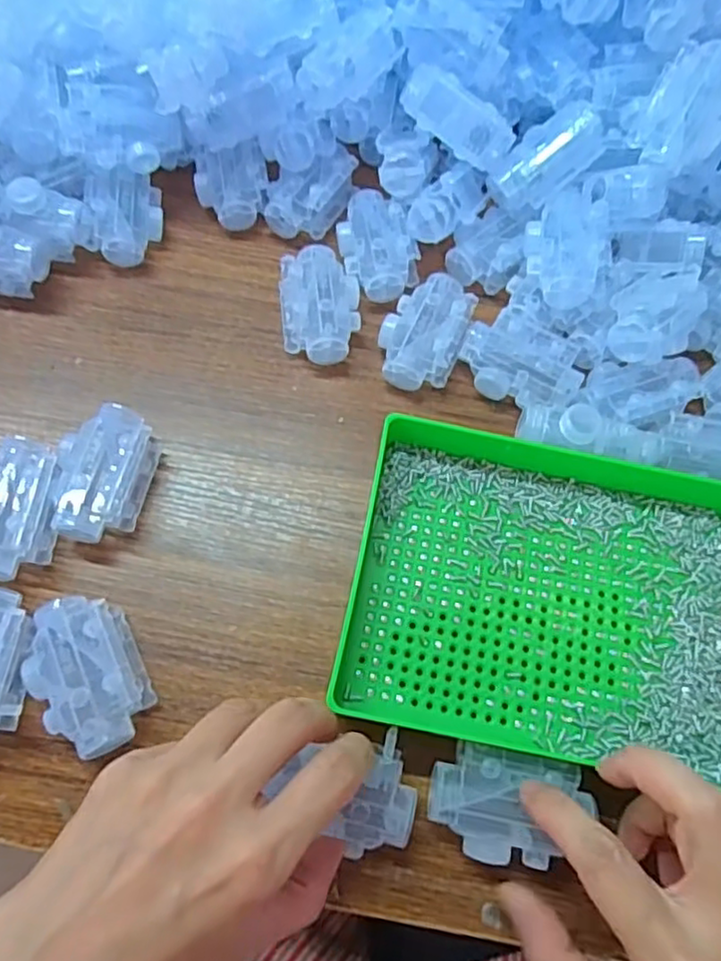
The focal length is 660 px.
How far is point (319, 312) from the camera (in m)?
0.372
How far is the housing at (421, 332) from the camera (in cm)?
38.1
